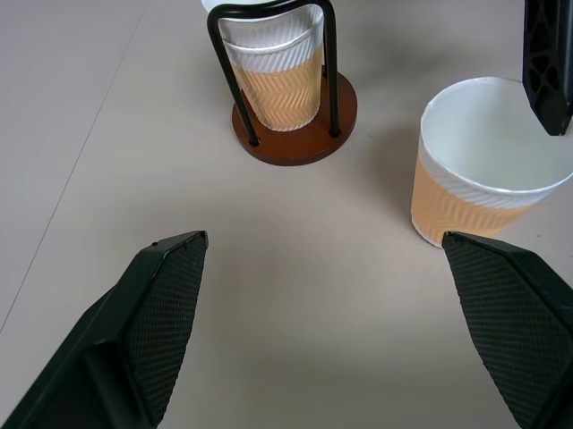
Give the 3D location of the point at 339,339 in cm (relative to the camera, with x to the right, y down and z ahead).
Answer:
(3.3, 7.6, 21.8)

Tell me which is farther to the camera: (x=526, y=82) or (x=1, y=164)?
(x=1, y=164)

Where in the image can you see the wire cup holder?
(295, 134)

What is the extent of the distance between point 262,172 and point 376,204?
90 millimetres

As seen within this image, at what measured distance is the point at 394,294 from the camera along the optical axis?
0.224m

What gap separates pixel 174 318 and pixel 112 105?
0.321 meters

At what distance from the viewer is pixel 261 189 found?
27.2 centimetres

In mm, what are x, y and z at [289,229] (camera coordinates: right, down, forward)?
(2, 10, 255)

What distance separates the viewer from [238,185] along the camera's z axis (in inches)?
10.90

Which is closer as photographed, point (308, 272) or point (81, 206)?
point (308, 272)

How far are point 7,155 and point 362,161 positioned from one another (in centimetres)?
32.8

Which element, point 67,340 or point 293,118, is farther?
point 293,118

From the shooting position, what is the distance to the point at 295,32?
0.195m

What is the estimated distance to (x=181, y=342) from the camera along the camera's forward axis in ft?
0.271

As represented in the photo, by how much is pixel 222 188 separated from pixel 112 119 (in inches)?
5.56

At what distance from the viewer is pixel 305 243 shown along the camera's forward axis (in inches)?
9.76

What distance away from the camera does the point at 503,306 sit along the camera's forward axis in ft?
0.247

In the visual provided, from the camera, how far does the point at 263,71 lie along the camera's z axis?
216 millimetres
